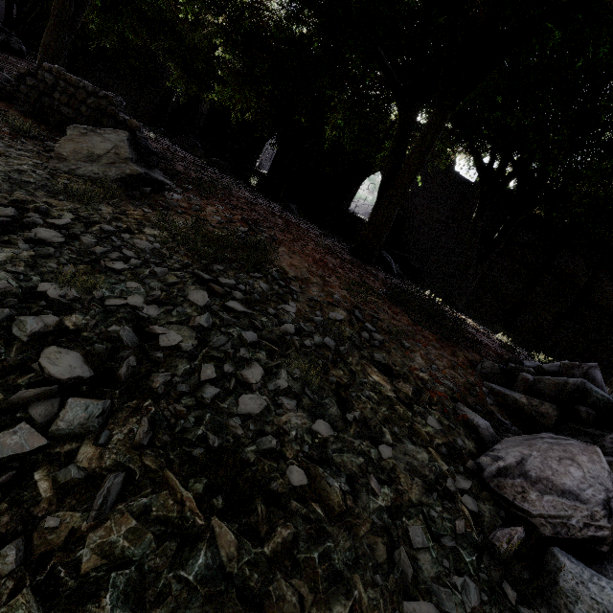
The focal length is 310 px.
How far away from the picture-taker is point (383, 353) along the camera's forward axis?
11.0ft

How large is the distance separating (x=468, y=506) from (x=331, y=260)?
12.7 feet

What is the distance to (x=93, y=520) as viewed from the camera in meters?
1.24

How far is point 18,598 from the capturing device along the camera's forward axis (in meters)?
1.01

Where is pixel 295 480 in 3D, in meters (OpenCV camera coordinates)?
(-0.06, 0.98, 1.73)

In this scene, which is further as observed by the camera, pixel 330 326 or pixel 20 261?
pixel 330 326

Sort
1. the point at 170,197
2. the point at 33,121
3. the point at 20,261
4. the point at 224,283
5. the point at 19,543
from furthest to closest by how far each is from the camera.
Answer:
the point at 33,121 → the point at 170,197 → the point at 224,283 → the point at 20,261 → the point at 19,543

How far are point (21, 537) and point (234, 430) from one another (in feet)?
3.10

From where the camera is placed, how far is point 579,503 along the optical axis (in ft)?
6.89

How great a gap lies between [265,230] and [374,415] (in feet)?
11.3

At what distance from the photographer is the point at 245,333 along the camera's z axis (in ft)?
8.46

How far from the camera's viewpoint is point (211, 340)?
7.93 feet

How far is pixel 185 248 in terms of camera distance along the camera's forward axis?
11.4 feet

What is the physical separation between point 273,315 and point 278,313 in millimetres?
82

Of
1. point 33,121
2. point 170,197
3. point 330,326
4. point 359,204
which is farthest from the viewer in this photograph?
point 359,204

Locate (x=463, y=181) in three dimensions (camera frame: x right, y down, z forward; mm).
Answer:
(7975, -6366, 15609)

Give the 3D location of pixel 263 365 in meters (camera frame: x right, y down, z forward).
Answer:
(-0.34, 0.47, 2.43)

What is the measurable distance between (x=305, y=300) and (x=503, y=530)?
257 centimetres

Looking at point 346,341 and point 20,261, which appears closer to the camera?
point 20,261

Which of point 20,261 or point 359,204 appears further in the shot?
point 359,204

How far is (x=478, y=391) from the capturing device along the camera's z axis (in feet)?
11.4

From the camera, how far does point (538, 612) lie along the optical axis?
66.3 inches

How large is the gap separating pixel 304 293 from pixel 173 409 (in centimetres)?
224
